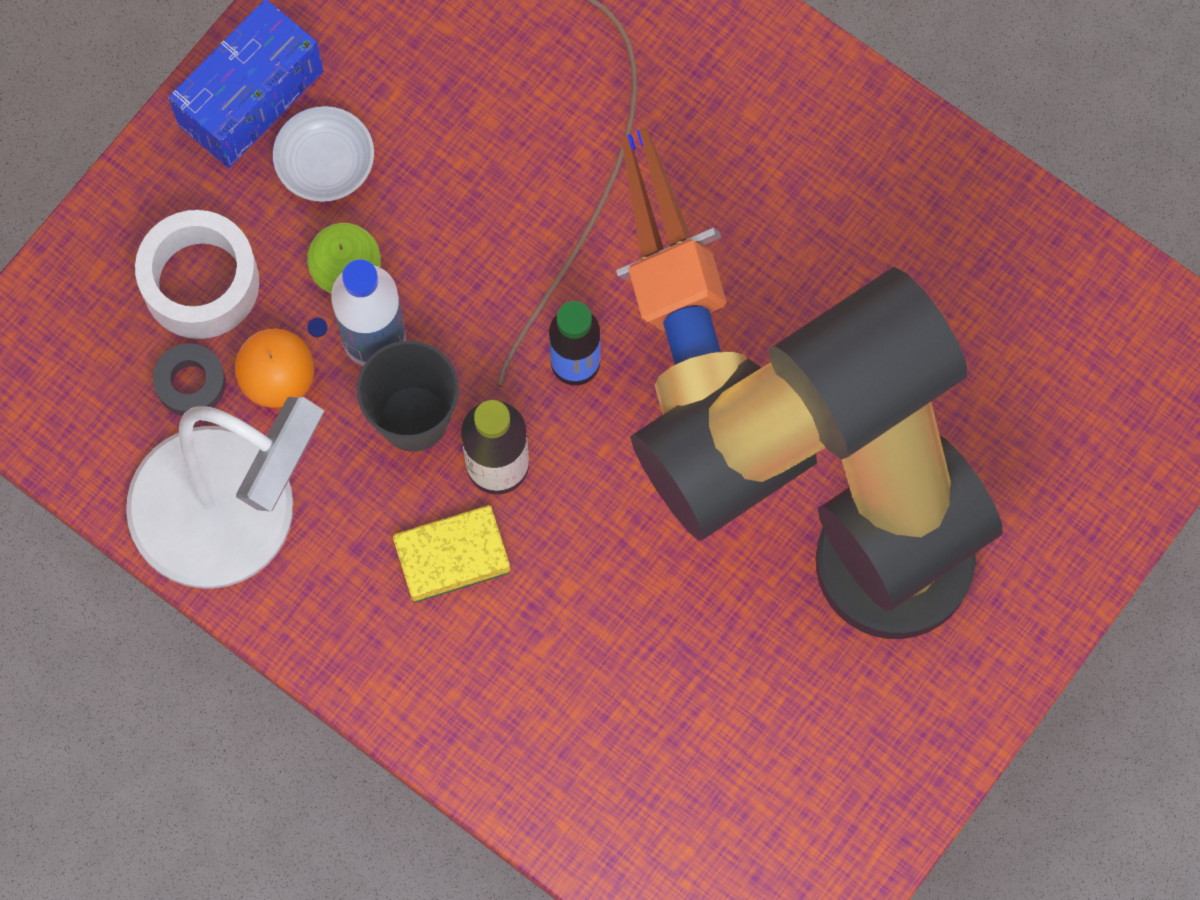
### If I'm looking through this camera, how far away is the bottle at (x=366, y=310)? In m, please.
2.69

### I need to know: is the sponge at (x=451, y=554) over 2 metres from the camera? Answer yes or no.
yes

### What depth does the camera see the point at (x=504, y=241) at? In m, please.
2.86

